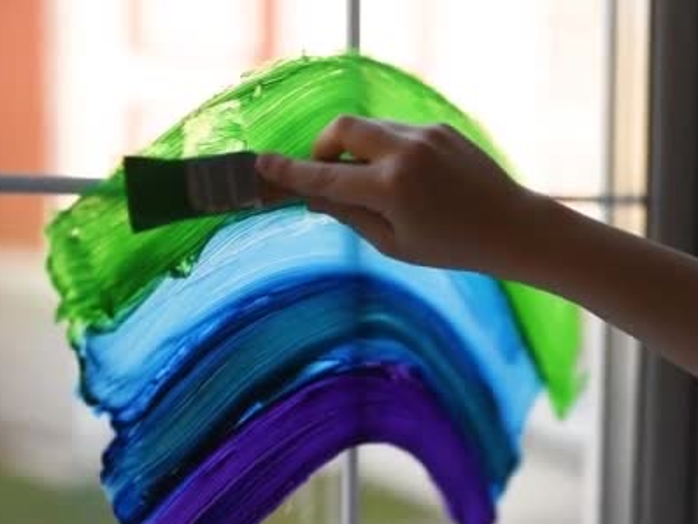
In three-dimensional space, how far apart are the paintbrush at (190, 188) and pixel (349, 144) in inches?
3.2 inches
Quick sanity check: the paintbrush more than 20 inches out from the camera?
yep
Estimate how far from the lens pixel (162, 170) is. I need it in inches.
33.4 inches
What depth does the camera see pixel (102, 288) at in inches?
33.9 inches
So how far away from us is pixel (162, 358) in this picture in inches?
35.0 inches
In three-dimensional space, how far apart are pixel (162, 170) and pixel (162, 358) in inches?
4.0 inches
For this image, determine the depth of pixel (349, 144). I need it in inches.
33.7 inches
